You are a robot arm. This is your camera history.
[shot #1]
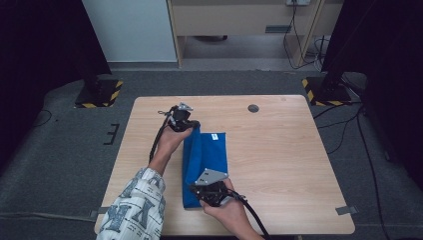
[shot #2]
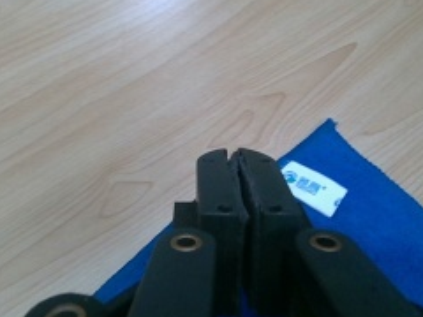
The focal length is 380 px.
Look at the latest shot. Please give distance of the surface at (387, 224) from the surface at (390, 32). About 15.3 cm.
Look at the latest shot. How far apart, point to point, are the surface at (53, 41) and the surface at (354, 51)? About 19.9 cm, straight-line.
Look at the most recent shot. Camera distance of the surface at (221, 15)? Looks like 26.8 cm.
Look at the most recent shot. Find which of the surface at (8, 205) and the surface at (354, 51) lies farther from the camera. It would be the surface at (354, 51).
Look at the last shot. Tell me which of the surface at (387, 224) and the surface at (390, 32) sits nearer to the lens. It looks like the surface at (387, 224) is nearer.
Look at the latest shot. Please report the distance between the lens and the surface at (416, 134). Somewhere near 23.0 cm.
